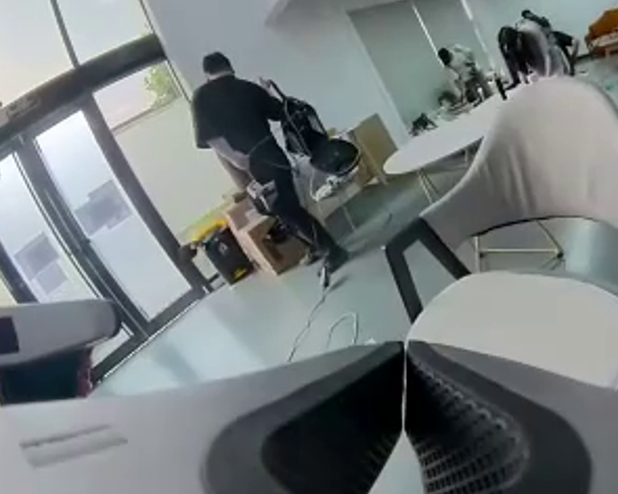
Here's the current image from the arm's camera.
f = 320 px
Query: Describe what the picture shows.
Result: A tilted view of a bright room with large glass doors on the left, a person in dark clothes holding a black object, a pale chair and white table on the right, and more people in the background.
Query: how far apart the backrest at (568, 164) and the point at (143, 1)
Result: 4.27 m
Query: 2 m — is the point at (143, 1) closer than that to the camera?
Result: no
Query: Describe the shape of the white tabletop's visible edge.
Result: The white tabletop has a rounded, curved edge.
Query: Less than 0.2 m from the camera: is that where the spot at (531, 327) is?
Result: no
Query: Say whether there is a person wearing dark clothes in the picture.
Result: Yes, there is.
